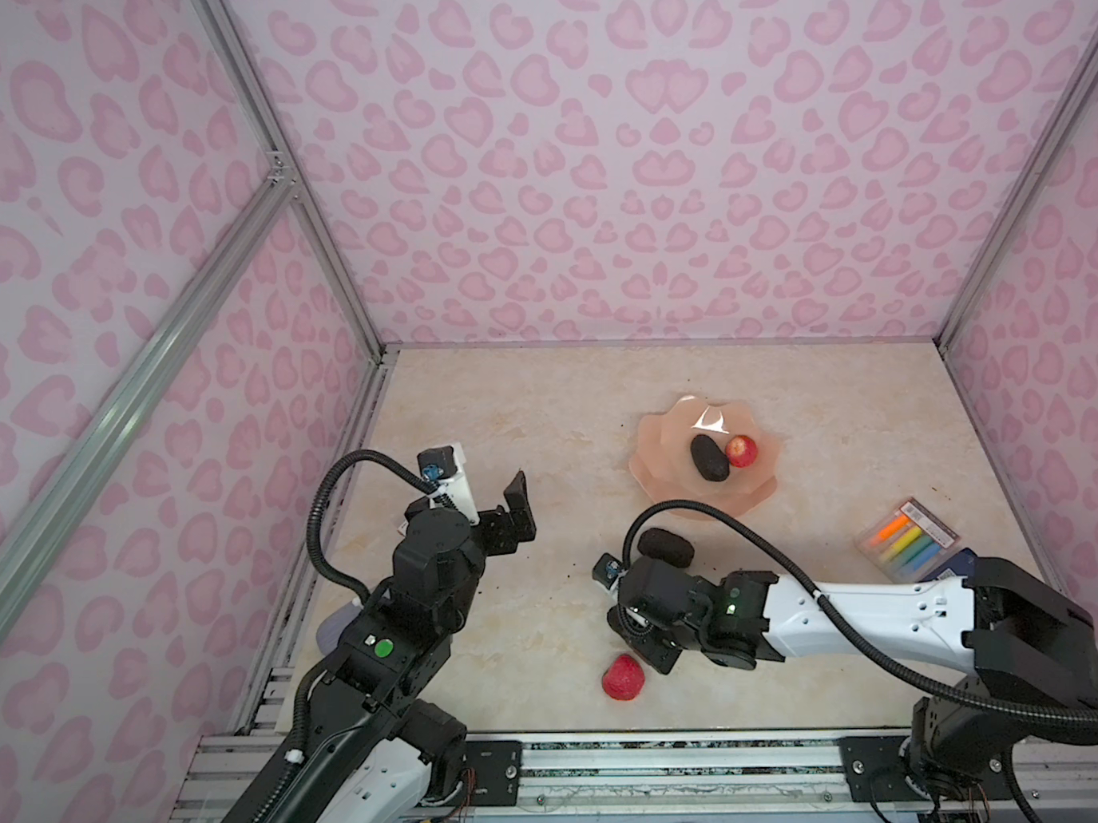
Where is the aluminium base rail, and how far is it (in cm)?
(801, 774), 76.0 cm
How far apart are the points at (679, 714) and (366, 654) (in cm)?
45.6
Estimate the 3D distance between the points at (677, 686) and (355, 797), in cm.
41.1
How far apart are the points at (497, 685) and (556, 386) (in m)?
0.547
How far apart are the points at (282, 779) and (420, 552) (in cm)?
18.5
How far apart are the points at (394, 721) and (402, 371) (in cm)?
80.4
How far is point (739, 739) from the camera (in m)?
0.779
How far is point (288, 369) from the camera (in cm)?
99.7
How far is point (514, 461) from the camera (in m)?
1.064
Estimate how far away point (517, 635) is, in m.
0.863
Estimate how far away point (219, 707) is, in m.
0.813
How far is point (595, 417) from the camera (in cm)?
111.7
